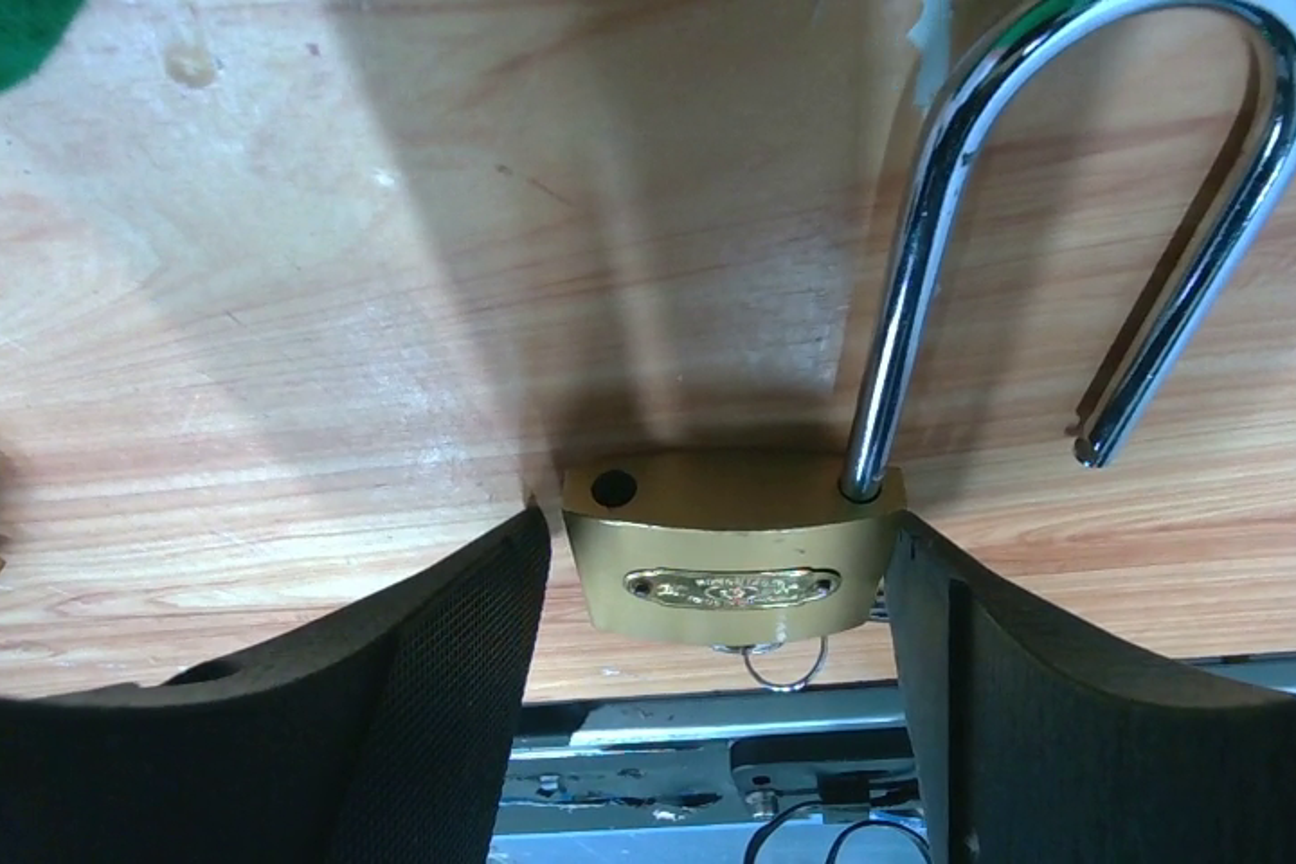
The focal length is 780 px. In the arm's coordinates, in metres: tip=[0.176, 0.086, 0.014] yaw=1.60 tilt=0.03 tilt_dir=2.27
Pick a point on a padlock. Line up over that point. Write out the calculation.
Padlock: at (729, 540)
Where the gripper would land: (716, 529)
Error right in the image ≈ 0.004 m
Error up in the image ≈ 0.018 m
Image right, in the arm's axes = (cos(yaw), sin(yaw)) = (cos(1.60), sin(1.60)) = (-0.029, 1.000)
Image up, in the arm's axes = (-sin(yaw), cos(yaw)) = (-1.000, -0.029)
Move = error right × image right + error up × image up = 0.004 × (-0.029, 1.000) + 0.018 × (-1.000, -0.029) = (-0.018, 0.003) m
Target = tip + move = (0.176, 0.086) + (-0.018, 0.003) = (0.158, 0.089) m
Distance to move = √((-0.018)² + 0.003²) = 0.018 m
Lined up before moving (within 0.02 m)? 0.018 < 0.02, so yes
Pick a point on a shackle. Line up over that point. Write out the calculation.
Shackle: at (1250, 202)
Where the gripper would land: (716, 529)
Error right in the image ≈ 0.068 m
Error up in the image ≈ 0.073 m
Image right, in the arm's axes = (cos(yaw), sin(yaw)) = (cos(1.60), sin(1.60)) = (-0.029, 1.000)
Image up, in the arm's axes = (-sin(yaw), cos(yaw)) = (-1.000, -0.029)
Move = error right × image right + error up × image up = 0.068 × (-0.029, 1.000) + 0.073 × (-1.000, -0.029) = (-0.075, 0.066) m
Target = tip + move = (0.176, 0.086) + (-0.075, 0.066) = (0.101, 0.152) m
Distance to move = √((-0.075)² + 0.066²) = 0.100 m
Lined up before moving (within 0.02 m)? 0.100 ≥ 0.02, so no
